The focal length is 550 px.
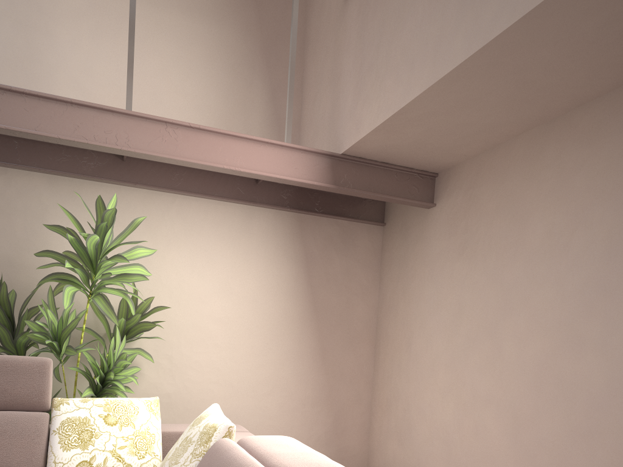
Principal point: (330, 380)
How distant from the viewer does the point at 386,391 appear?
13.5ft

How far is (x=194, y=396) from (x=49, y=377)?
124cm

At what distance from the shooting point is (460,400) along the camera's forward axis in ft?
10.7

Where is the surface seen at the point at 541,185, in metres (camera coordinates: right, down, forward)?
(1.03, -0.95, 2.70)

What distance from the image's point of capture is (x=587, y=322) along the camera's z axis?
241cm

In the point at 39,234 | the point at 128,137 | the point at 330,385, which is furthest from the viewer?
the point at 330,385

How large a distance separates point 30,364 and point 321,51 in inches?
107

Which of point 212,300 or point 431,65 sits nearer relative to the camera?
point 431,65

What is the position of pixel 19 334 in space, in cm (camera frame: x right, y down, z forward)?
(-168, -25, 299)

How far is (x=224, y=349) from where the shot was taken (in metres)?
3.86

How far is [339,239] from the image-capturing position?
4121 mm

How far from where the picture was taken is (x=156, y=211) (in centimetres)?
362

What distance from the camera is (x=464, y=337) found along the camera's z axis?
10.6 feet

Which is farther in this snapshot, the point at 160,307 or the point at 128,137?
the point at 160,307

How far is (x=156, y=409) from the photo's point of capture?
2810 mm

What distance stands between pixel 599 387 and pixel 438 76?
1.48 m

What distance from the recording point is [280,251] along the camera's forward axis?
3955 mm

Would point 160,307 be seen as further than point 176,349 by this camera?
No

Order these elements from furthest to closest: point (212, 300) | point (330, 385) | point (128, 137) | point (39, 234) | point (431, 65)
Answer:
point (330, 385) > point (212, 300) > point (39, 234) > point (128, 137) > point (431, 65)

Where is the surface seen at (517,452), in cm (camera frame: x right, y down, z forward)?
(95, 36, 279)

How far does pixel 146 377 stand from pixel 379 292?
183cm

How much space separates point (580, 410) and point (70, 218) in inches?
105

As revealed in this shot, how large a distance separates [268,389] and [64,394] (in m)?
1.34
